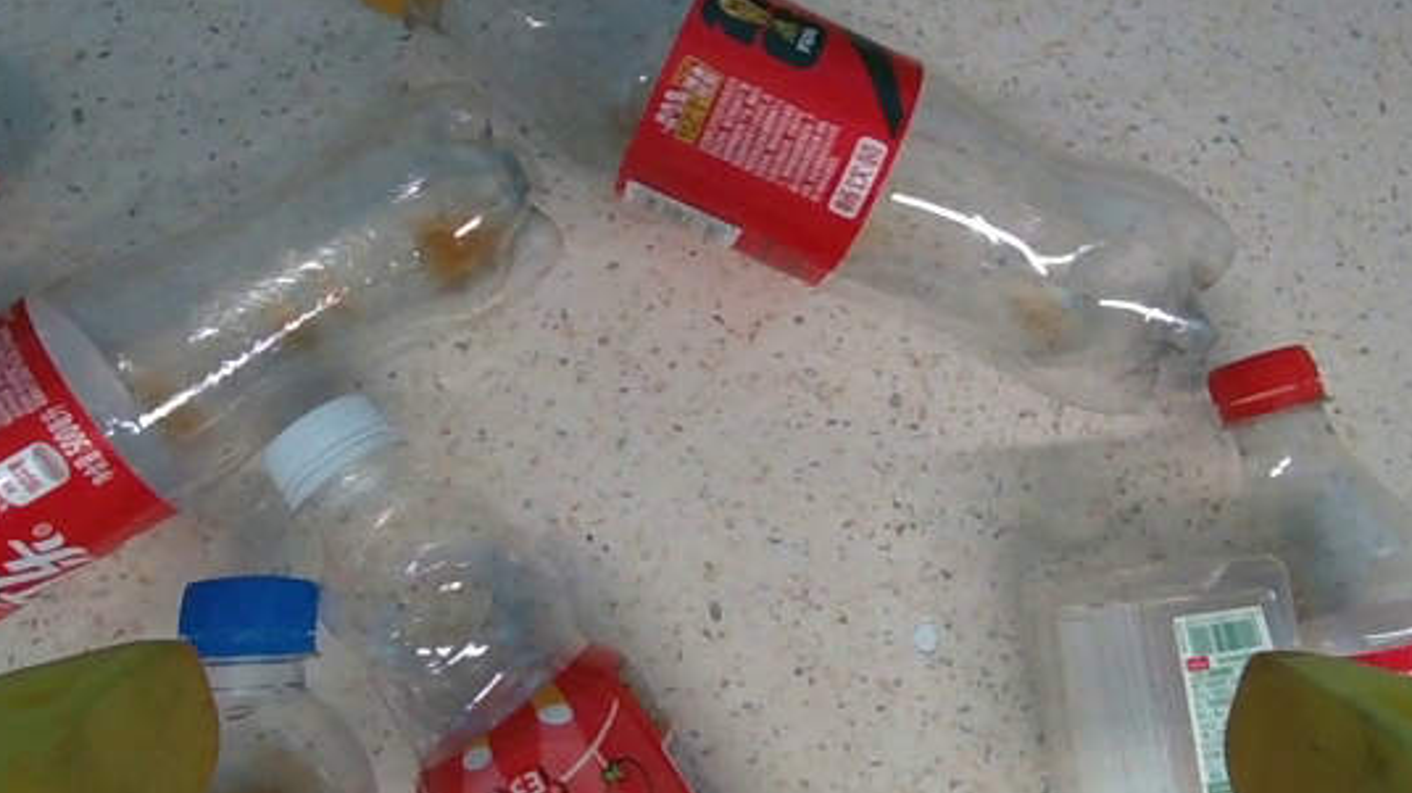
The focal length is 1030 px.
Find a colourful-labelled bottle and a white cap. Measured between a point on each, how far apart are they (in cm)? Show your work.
Colourful-labelled bottle: pixel (741, 117), depth ≈ 26.1 cm
White cap: pixel (349, 428), depth ≈ 24.7 cm
Offset across the image ≈ 12.3 cm
Depth offset = 26.1 − 24.7 = 1.4 cm
Distance = √(offset across the image² + depth offset²) = √(12.3² + 1.4²) = 12.4 cm
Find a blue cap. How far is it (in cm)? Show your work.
Position in the image: (243, 617)
Opposite edges: (247, 578), (250, 657)
Size in the image = √((250 − 247)² + (657 − 578)²) = 79 px
Real size ≈ 1.7 cm
Depth = focal length × real size ÷ size in the image = 1030 × 1.7 ÷ 79 = 22.2 cm
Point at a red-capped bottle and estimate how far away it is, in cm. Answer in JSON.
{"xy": [1384, 594], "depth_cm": 27.7}
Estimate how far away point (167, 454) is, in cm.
23.2
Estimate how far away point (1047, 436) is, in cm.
32.6
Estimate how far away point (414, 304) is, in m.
0.26
